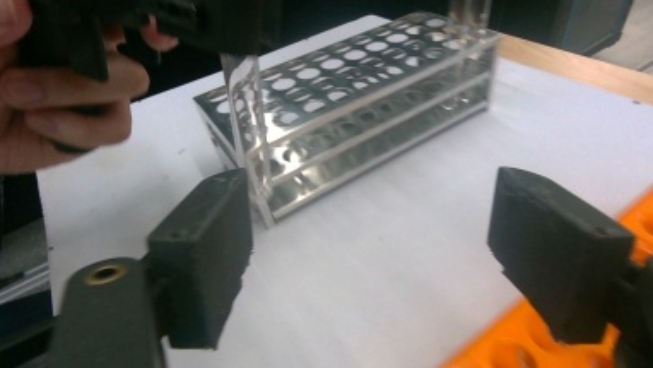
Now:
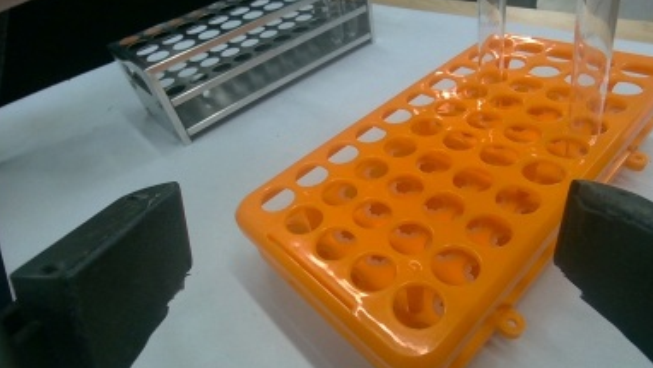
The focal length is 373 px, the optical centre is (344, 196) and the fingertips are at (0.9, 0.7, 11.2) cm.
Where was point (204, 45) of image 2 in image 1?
[308, 125]
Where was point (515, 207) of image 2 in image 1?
out of view
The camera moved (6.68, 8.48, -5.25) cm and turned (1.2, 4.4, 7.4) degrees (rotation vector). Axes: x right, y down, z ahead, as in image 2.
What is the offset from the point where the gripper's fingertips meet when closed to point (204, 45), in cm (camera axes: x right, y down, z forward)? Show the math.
Match in image 1: (308, 125)
Lens distortion: small
Corrected for the turn = (308, 125) rotated by (-1.2, -4.4, -7.4) degrees = (271, 139)
Disparity in y = 139 - 45 = 94 px
Pixels from centre = 139 - 196 = -57 px
Depth = (focal length × move down - pixels from centre × move ahead) / disparity = (373 × 8.48 - (-57) × (-5.25)) / 94 = (3163.04 - 299.25) / 94 = 2863.79 / 94 = 30.5 cm
Right of the camera = (x - centre x) × depth / focal length = (204 - 344) × 30.5 / 373 = -11.4 cm
Down from the camera = (y - centre y) × depth / focal length = (45 - 196) × 30.5 / 373 = -12.3 cm
Offset = (right, down, depth) - fingertips = (-11.4, -12.3, 30.5) - (0.9, 0.7, 11.2) = (-12.3, -13.0, 19.3) cm
If I closed now, would that point be between the fingertips? no
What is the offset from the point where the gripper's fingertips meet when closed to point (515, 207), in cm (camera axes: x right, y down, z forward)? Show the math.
Match in image 1: out of view, so can't triangulate
Depth ≈ 16.6 cm
Right of the camera = (x - centre x) × depth / focal length = (515 - 344) × 16.6 / 373 = 7.6 cm
Down from the camera = (y - centre y) × depth / focal length = (207 - 196) × 16.6 / 373 = 0.5 cm
Offset = (right, down, depth) - fingertips = (7.6, 0.5, 16.6) - (0.9, 0.7, 11.2) = (6.7, -0.2, 5.4) cm
If I closed now, would that point be between the fingertips? no
